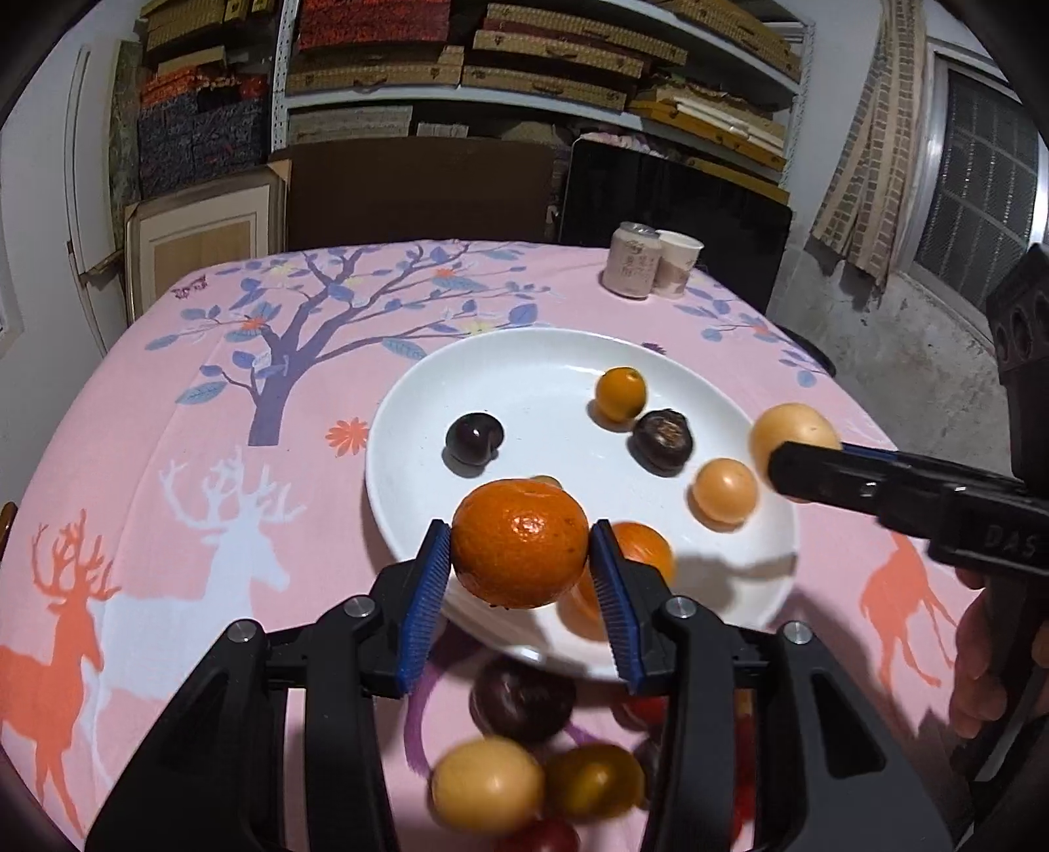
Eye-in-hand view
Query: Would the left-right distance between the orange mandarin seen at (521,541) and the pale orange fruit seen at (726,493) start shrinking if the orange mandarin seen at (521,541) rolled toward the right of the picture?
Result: Yes
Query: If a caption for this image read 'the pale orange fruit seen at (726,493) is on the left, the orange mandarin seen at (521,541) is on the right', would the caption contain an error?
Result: Yes
